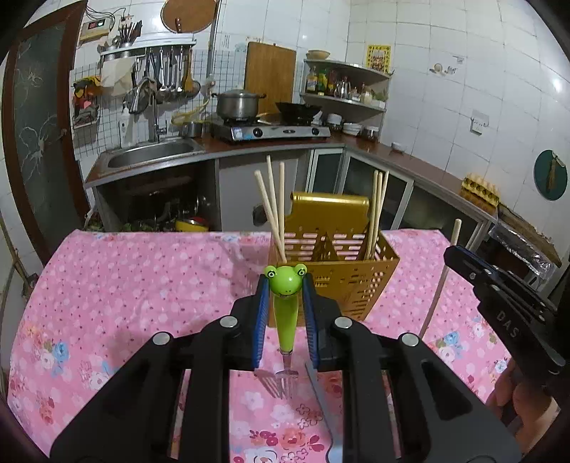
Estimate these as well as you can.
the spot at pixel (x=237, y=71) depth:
123.3 cm
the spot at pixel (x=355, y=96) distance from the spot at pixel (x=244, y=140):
112.8 cm
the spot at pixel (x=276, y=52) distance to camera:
128.7 cm
